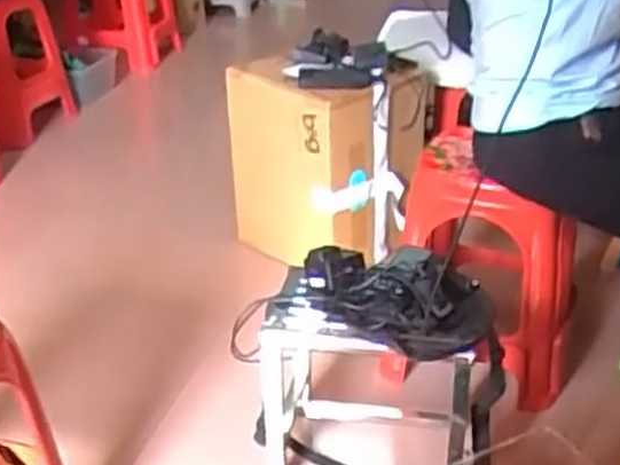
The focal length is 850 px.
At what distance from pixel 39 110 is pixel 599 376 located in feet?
6.325

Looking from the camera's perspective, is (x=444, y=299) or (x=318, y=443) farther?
(x=318, y=443)

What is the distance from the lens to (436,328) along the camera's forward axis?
1295mm

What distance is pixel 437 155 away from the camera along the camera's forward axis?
1571 millimetres

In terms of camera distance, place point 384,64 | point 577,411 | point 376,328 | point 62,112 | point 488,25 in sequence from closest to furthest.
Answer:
point 376,328
point 488,25
point 577,411
point 384,64
point 62,112

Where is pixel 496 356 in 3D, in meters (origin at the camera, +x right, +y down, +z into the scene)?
(0.279, 0.186, 1.252)

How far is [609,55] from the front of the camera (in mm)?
1353

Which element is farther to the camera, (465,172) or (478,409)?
(465,172)

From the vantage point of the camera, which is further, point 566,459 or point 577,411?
point 577,411

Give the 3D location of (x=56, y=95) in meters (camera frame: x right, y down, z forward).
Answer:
(-0.803, -0.437, 2.772)

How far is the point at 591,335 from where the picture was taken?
5.699 feet

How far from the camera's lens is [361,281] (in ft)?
4.357

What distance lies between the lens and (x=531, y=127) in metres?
1.365

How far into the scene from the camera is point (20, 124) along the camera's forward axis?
2.709m

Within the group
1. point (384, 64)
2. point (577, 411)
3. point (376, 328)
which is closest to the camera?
point (376, 328)

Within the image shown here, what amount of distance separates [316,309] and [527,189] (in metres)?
0.443

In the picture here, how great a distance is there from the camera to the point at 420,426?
1.445m

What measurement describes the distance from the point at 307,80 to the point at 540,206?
0.667 meters

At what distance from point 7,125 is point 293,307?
1678 mm

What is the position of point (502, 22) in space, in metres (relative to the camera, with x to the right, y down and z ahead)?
(0.319, -0.348, 1.382)

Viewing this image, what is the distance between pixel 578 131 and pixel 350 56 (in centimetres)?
71.5

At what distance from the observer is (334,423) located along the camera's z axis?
1.505 metres

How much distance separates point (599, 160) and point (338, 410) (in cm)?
63.3
